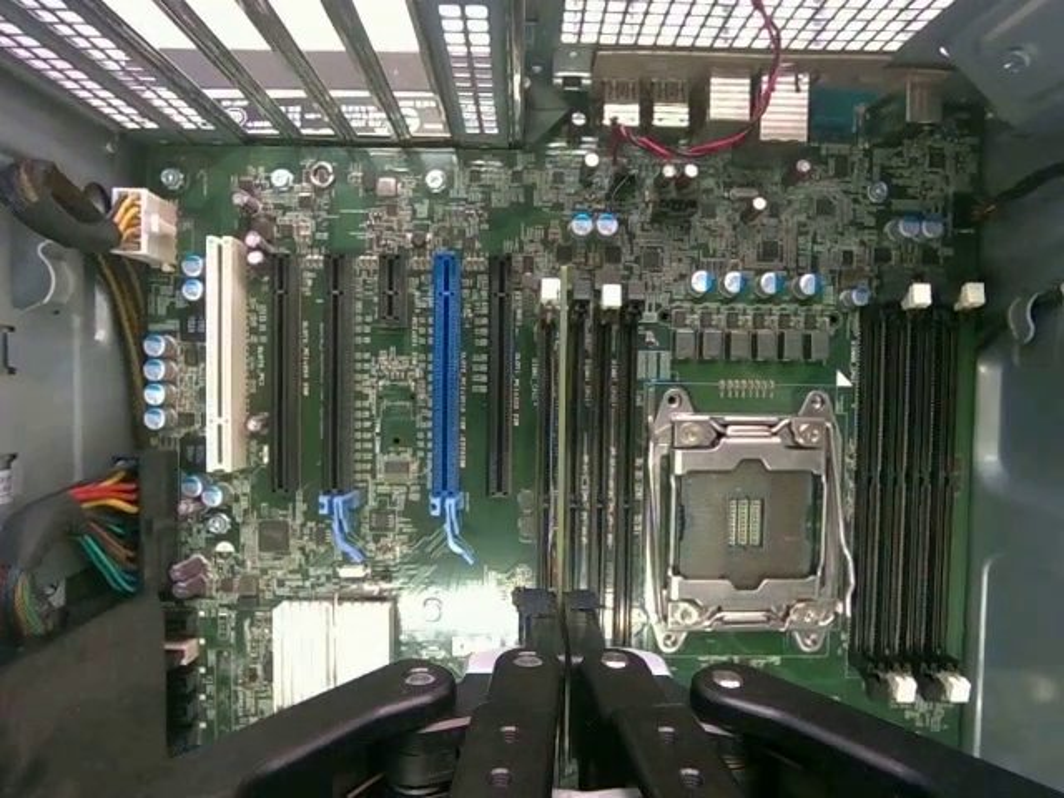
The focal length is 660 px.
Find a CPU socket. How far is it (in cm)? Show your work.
Location: (748, 549)
Opposite edges: (749, 416), (749, 629)
Size in pixels = 629 - 416 = 213 px
Actual size ≈ 8.3 cm
Depth = focal length × actual size / size in pixels = 660 × 8.3 / 213 = 25.7 cm
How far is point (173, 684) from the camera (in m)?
0.248
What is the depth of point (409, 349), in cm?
25.3
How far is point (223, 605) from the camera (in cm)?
25.5
